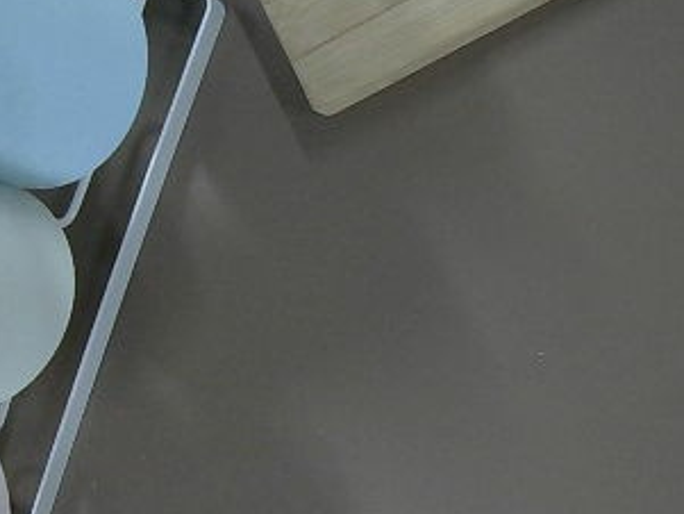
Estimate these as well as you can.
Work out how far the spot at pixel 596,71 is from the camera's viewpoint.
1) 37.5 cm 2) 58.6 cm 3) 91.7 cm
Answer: 1
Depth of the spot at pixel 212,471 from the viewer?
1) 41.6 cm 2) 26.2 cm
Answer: 1
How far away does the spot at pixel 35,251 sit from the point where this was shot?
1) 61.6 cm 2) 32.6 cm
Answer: 2
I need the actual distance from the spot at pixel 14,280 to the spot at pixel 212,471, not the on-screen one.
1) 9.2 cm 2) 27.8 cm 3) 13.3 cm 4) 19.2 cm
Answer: 3
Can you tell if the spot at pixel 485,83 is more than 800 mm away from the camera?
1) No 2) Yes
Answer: 1
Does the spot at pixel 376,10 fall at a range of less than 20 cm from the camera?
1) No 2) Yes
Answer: 1
